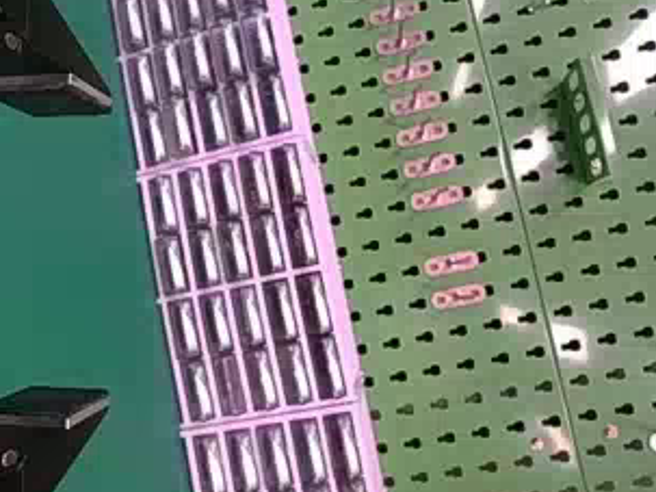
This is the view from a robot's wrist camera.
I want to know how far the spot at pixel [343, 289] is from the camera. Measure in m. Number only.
0.70
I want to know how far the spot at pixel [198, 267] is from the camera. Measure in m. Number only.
0.59
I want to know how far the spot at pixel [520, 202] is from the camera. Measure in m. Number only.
0.69
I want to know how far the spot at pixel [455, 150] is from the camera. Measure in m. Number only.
0.71
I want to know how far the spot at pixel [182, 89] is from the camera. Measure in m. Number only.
0.60
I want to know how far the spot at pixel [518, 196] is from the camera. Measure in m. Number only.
0.69
